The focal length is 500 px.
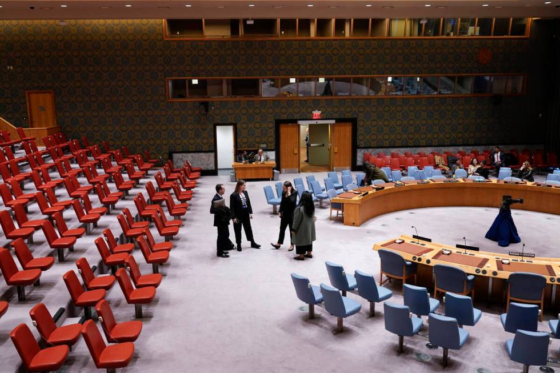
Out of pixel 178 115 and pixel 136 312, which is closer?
pixel 136 312

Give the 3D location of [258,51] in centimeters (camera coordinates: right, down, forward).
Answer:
(-82, -516, 1895)

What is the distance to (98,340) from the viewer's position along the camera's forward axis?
569 centimetres

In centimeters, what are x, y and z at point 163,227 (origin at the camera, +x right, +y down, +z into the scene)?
(-250, 88, 1069)

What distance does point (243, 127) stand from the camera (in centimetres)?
1955

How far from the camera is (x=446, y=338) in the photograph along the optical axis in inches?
235

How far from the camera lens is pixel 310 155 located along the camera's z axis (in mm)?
22578

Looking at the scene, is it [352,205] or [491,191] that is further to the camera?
[491,191]

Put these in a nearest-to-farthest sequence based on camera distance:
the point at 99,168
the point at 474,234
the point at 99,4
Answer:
the point at 474,234
the point at 99,4
the point at 99,168

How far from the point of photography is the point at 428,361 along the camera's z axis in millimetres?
6211

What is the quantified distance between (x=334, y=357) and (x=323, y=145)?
1642cm

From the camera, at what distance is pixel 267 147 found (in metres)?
19.8

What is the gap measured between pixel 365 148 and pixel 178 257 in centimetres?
1184

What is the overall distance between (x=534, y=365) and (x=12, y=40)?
62.6ft

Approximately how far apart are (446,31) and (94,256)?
1616 centimetres

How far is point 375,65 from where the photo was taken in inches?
766

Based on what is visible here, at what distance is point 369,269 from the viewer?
9328 mm

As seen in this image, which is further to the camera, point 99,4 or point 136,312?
point 99,4

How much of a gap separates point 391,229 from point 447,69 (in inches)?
406

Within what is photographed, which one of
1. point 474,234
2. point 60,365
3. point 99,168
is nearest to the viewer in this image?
point 60,365

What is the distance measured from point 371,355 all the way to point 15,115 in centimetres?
1713

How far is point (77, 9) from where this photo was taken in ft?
49.5

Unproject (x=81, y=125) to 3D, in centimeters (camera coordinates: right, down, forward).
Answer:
(-755, -230, 1892)
